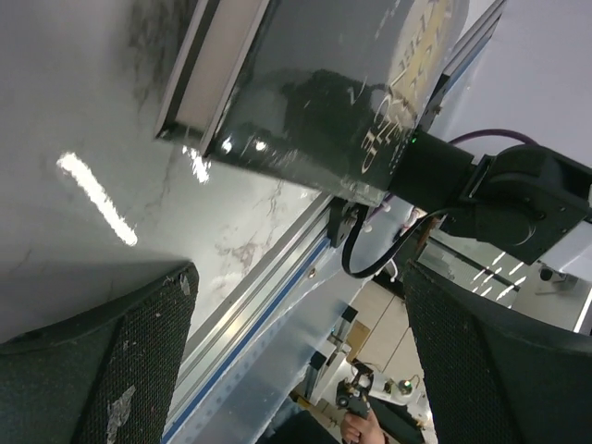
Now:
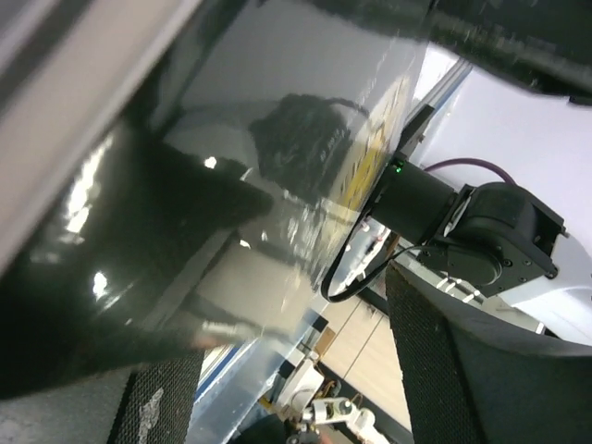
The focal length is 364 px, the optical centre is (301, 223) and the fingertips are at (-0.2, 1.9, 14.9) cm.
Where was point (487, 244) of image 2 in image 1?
[515, 198]
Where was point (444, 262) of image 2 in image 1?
[472, 225]
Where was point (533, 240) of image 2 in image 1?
[563, 186]
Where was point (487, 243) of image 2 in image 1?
[514, 197]
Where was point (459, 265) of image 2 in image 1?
[488, 226]
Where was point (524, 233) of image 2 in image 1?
[552, 180]
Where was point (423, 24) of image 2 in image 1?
out of view
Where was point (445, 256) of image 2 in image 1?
[472, 218]
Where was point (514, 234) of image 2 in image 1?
[541, 182]
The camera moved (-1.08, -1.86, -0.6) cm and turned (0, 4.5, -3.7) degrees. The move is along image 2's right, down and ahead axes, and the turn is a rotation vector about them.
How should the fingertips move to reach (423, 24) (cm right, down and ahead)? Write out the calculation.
Match in image 1: out of view, so can't triangulate
Depth ≈ 13.2 cm
Right of the camera = (x - centre x) × depth / focal length = (423 - 301) × 13.2 / 364 = 4.4 cm
Down from the camera = (y - centre y) × depth / focal length = (24 - 223) × 13.2 / 364 = -7.2 cm
From the fingertips = (right, down, depth) - fingertips = (4.4, -7.2, 13.2) - (-0.2, 1.9, 14.9) = (4.6, -9.1, -1.7) cm
Is that point where the fingertips would close? no
